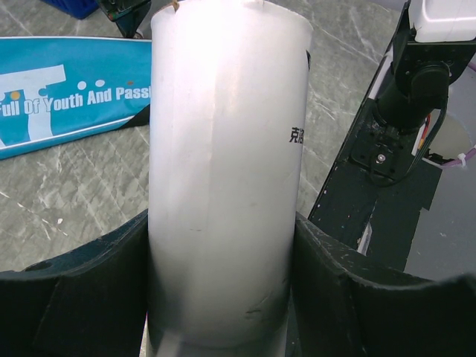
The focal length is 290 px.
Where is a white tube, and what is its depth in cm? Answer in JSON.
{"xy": [230, 72], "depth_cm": 8.8}
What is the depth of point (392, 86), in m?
0.364
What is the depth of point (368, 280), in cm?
6.2
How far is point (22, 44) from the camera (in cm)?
39.1
